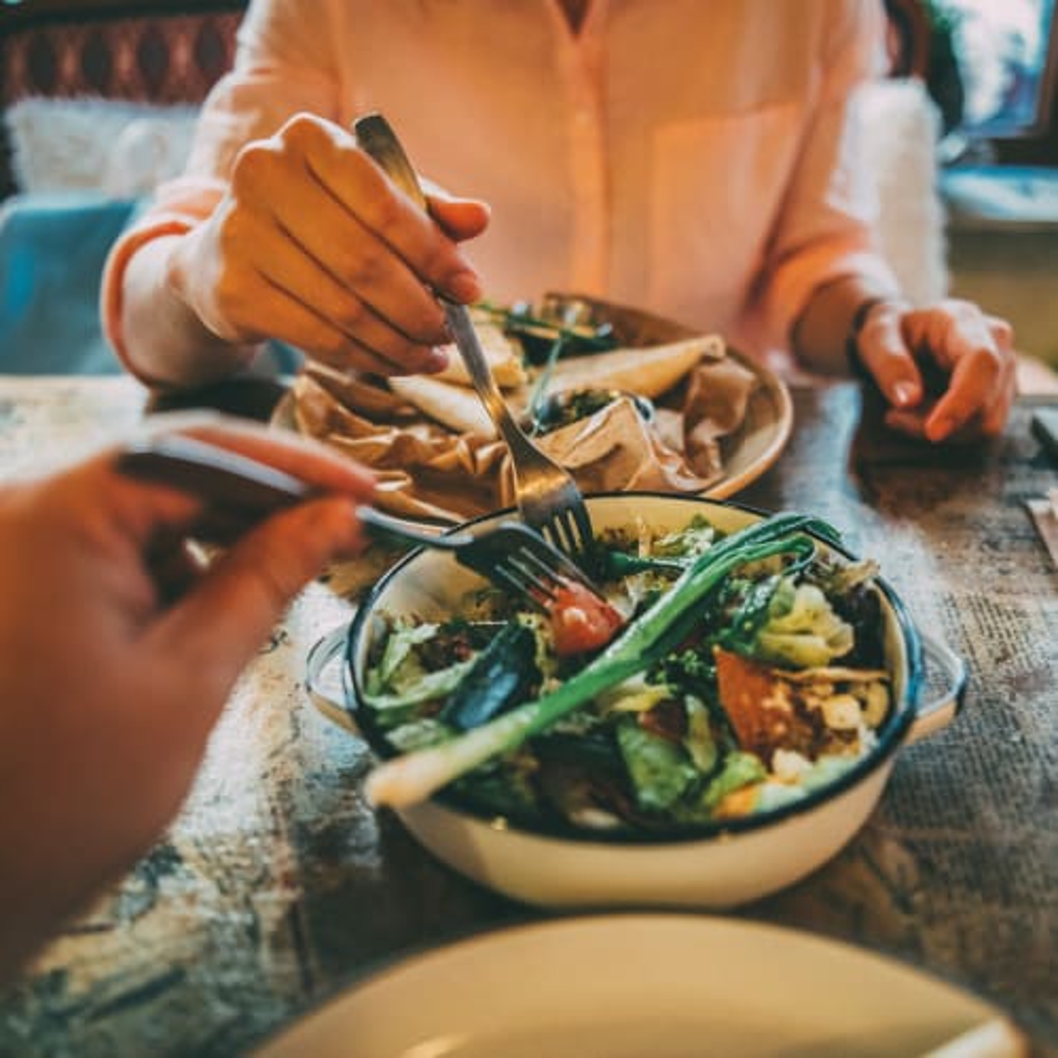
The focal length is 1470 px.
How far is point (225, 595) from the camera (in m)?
0.38
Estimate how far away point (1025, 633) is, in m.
0.57
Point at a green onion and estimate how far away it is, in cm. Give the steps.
Position in the image: (599, 671)
Edge pixels: (375, 803), (815, 519)
Size in pixels = √((815 − 375)² + (803 − 519)²) = 524 px
Actual size ≈ 16.4 cm
Depth = focal length × actual size ÷ size in pixels = 1470 × 16.4 ÷ 524 = 46.0 cm
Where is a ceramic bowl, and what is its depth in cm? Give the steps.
Position in the image: (654, 855)
Edge pixels: (350, 716), (883, 786)
Size in pixels = √((883 − 350)² + (786 − 716)²) = 538 px
Actual size ≈ 15.4 cm
Depth = focal length × actual size ÷ size in pixels = 1470 × 15.4 ÷ 538 = 42.1 cm
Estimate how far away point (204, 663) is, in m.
0.38
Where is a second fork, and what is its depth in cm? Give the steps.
Position in the image: (527, 458)
Edge pixels: (367, 115), (578, 559)
Size in pixels = √((578 − 367)² + (559 − 115)²) = 492 px
Actual size ≈ 19.1 cm
Depth = focal length × actual size ÷ size in pixels = 1470 × 19.1 ÷ 492 = 57.1 cm
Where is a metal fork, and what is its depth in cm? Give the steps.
Position in the image: (278, 489)
Edge pixels: (121, 455), (595, 587)
Size in pixels = √((595 − 121)² + (587 − 455)²) = 492 px
Actual size ≈ 13.3 cm
Depth = focal length × actual size ÷ size in pixels = 1470 × 13.3 ÷ 492 = 39.7 cm
